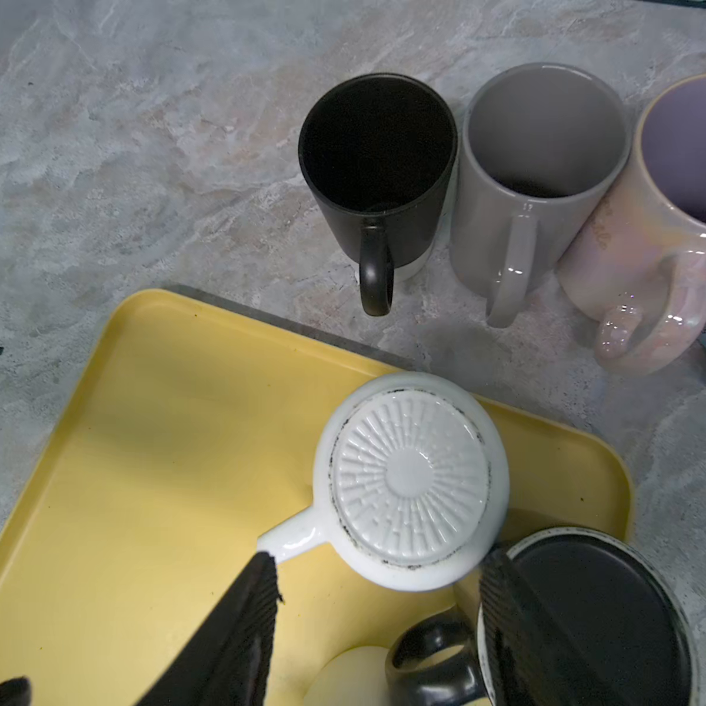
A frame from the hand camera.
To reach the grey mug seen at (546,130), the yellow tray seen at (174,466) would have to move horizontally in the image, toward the right.
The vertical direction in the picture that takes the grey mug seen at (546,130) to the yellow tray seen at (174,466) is down.
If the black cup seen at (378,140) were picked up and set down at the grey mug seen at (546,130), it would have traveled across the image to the right.
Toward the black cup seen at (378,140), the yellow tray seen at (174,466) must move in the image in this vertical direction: up.
